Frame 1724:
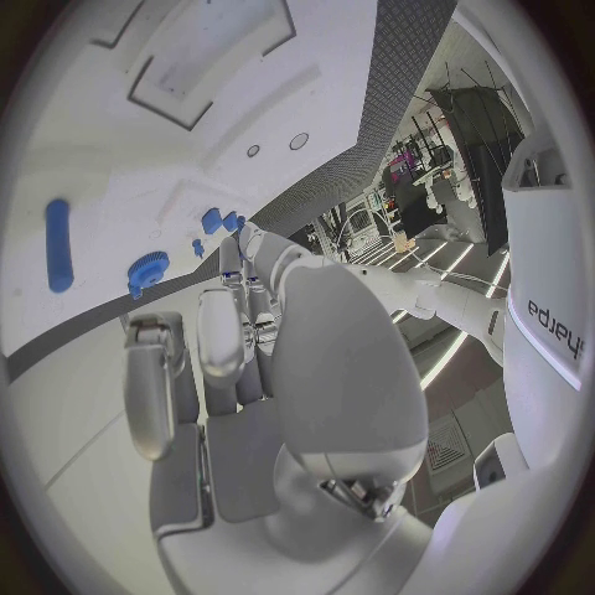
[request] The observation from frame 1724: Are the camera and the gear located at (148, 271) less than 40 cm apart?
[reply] Yes
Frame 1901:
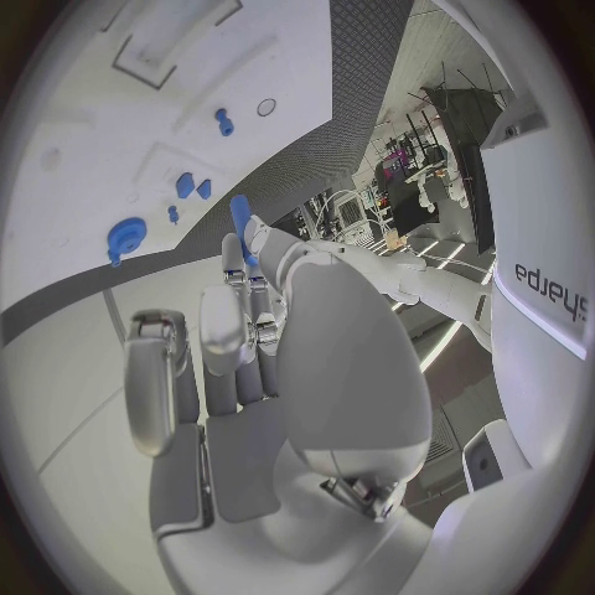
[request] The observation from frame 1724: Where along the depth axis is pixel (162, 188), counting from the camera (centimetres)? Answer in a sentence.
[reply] Judging by eye, pixel (162, 188) is 10.3 cm from the camera.
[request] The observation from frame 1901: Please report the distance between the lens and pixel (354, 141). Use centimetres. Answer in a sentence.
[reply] Judging by eye, pixel (354, 141) is 30.2 cm from the camera.
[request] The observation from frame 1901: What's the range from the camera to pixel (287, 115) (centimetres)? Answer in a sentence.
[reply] The camera is separated from pixel (287, 115) by 16.2 cm.
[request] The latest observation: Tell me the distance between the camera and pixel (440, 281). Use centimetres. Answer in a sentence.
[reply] Pixel (440, 281) appears at a camera distance of 31.6 cm.
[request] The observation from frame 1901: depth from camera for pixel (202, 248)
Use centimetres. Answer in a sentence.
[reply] The distance from the camera to pixel (202, 248) is 49.0 cm.
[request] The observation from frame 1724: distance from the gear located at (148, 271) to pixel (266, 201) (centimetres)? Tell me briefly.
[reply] Straight-line distance, the gear located at (148, 271) to pixel (266, 201): 19.6 cm.
